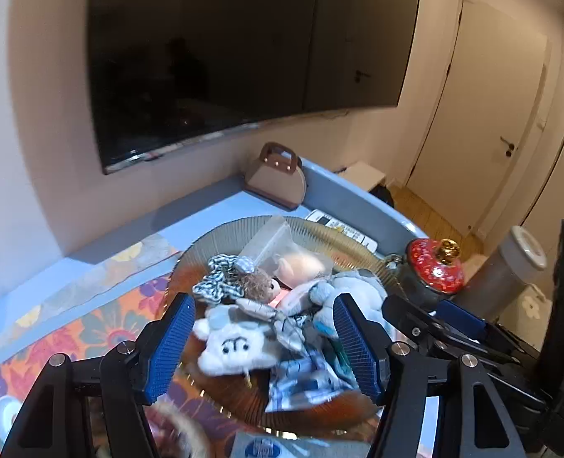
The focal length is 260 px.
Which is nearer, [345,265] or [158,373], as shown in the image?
[158,373]

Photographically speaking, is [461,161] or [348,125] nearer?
[348,125]

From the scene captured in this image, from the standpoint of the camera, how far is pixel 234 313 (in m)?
0.237

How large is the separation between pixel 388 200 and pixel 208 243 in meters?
1.373

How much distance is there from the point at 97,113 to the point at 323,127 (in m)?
0.651

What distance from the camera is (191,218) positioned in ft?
1.349

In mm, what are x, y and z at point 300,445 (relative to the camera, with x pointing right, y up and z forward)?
(20, -179, 155)

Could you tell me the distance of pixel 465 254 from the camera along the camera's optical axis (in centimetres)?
184.2

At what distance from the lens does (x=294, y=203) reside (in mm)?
477

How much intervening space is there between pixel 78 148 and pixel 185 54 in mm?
187

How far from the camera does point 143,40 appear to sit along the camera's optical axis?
16.2 cm

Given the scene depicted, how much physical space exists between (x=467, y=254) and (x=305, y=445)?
7.752ft

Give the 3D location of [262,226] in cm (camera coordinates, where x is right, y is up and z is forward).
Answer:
(-2.5, 0.4, 33.9)

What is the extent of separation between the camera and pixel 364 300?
9.92 inches

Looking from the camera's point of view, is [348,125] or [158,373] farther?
[348,125]

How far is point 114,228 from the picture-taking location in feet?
1.177

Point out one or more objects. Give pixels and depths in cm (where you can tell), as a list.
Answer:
- wall TV (244, 48): 25.2 cm
- floral cloth (69, 336): 20.7 cm
- red floral lidded jar (437, 271): 29.3 cm
- peach plush (298, 265): 32.2 cm
- small brown-haired doll (260, 284): 26.2 cm
- blue plush (352, 292)

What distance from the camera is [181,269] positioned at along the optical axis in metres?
0.248
